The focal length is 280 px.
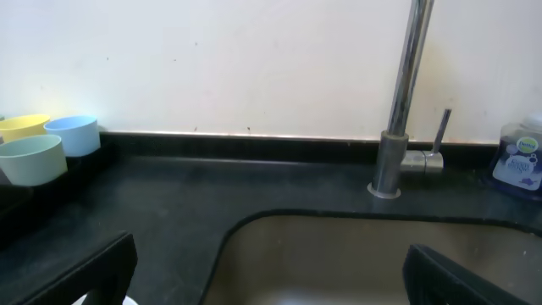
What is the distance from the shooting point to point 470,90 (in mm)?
452

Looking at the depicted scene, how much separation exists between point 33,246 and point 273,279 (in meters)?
0.287

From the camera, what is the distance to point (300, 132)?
0.498 m

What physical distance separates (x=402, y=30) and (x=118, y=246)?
18.42 inches

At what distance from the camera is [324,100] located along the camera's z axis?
0.470m

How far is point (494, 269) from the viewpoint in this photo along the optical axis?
31.4 cm

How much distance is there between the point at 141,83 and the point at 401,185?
0.471m

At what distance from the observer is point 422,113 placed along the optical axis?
474 millimetres

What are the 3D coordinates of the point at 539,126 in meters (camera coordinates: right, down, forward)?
(0.391, -0.041, 0.399)

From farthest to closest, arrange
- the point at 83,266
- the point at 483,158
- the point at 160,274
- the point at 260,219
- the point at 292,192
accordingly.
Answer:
1. the point at 483,158
2. the point at 292,192
3. the point at 260,219
4. the point at 160,274
5. the point at 83,266

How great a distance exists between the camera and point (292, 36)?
0.433 metres

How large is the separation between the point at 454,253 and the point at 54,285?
1.316ft

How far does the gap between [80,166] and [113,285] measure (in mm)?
424

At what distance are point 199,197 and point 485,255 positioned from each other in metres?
0.378

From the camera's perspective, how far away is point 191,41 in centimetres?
44.8

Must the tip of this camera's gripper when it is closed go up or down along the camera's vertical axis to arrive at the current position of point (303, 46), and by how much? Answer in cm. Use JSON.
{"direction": "up", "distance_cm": 20.7}

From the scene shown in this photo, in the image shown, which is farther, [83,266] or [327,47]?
[327,47]

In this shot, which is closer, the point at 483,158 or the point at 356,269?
the point at 356,269

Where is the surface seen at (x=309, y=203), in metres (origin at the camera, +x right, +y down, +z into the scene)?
(0.057, 0.069, 0.395)

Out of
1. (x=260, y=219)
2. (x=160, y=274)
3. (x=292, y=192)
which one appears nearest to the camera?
(x=160, y=274)

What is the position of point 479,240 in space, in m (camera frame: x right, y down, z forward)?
(0.271, 0.109, 0.354)

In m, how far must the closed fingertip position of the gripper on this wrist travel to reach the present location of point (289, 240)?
0.270

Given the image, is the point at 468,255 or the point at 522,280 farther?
the point at 468,255

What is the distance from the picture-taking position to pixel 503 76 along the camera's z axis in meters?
0.440

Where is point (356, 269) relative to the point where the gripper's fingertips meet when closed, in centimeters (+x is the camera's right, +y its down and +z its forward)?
(10.0, 9.7, 21.9)

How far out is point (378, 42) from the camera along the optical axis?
1.400 ft

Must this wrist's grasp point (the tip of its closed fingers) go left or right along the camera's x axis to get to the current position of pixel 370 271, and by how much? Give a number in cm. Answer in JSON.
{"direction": "right", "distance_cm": 11.4}
